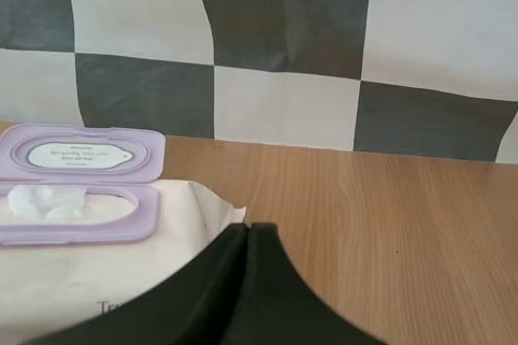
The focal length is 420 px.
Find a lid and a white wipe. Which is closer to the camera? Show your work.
Lid: pixel (31, 152), depth ≈ 28.3 cm
White wipe: pixel (43, 201), depth ≈ 24.0 cm
Depths: 24.0 < 28.3
Closer: white wipe
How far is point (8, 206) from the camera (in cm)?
23.5
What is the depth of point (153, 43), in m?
0.432
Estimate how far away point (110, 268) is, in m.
0.214
